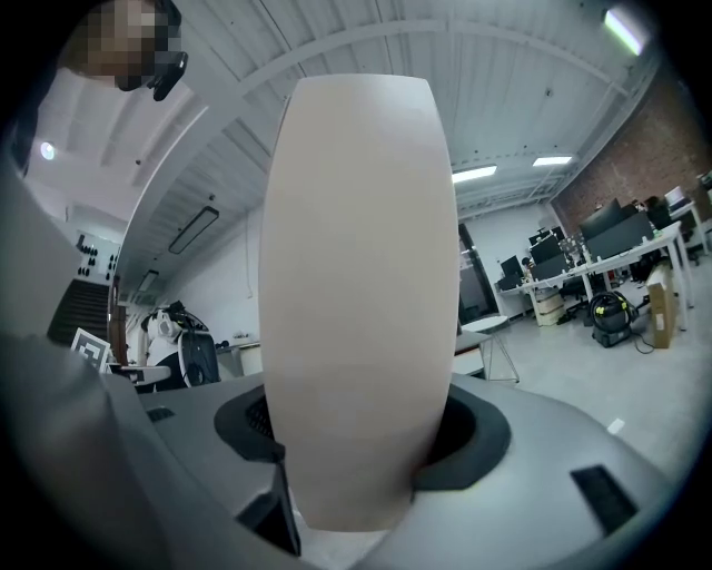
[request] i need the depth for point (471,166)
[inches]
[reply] 83.4 inches
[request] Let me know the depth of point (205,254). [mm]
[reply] 2272 millimeters
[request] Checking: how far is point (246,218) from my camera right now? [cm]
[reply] 207.0 centimeters
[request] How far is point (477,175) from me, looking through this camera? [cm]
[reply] 179.9 centimeters
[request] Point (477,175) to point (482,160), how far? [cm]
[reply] 66.5 centimeters
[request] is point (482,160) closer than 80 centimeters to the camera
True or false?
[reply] false
